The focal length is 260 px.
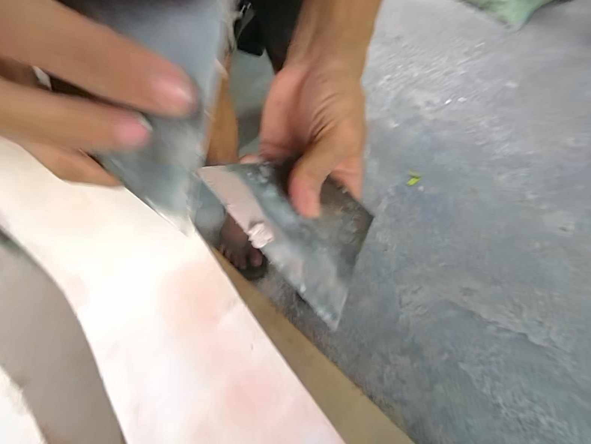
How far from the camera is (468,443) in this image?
0.551 meters

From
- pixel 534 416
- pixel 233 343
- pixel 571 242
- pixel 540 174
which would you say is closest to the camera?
pixel 233 343

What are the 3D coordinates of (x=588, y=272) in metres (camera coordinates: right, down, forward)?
(0.871, 0.149, 0.776)

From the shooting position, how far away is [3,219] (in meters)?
0.212

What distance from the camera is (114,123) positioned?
0.325ft

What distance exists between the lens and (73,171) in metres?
0.127

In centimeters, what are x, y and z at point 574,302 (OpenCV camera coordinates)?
(77.2, 22.1, 72.4)

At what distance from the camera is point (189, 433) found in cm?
20.8

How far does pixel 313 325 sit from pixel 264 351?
0.462m

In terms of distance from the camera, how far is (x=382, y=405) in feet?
1.919

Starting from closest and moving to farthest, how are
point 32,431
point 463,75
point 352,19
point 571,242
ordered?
point 352,19, point 32,431, point 571,242, point 463,75

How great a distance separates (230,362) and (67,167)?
0.643 ft

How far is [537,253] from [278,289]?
0.798 m

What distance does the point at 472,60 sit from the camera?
4.723ft

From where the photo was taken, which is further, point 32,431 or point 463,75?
point 463,75

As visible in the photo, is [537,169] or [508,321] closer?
[508,321]

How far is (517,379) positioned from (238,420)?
72.0 centimetres

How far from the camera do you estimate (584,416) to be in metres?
0.585

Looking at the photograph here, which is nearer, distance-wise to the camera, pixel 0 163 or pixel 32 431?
pixel 0 163

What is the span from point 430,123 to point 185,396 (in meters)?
1.290

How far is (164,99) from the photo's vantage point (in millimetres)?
91

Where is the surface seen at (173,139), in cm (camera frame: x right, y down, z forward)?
(-5.1, -3.4, 10.9)

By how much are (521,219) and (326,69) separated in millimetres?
1019
